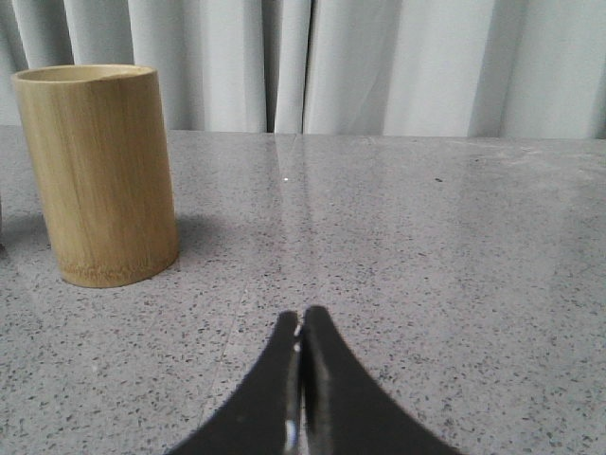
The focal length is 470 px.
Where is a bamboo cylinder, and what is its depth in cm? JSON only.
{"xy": [91, 118], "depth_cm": 25.4}
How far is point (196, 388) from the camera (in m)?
0.22
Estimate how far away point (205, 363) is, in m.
0.24
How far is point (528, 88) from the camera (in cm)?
65.7
